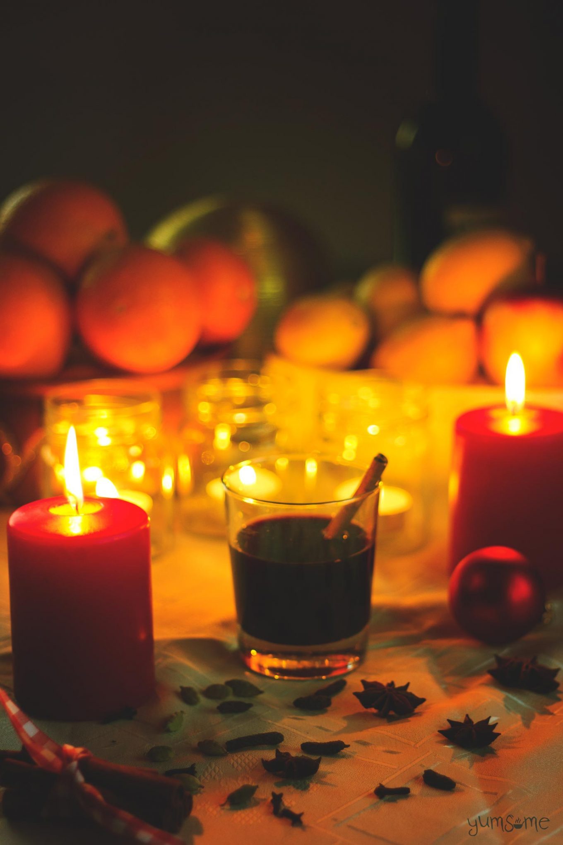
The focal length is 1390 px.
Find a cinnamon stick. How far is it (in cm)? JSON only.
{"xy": [359, 492], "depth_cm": 67.4}
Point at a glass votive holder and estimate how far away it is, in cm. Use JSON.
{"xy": [388, 433], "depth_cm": 83.3}
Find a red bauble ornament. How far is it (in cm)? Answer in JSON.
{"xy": [496, 595], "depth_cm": 69.0}
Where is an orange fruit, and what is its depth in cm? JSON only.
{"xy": [138, 309], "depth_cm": 83.2}
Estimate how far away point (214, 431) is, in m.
0.852
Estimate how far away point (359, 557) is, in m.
0.667
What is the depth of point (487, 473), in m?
0.745
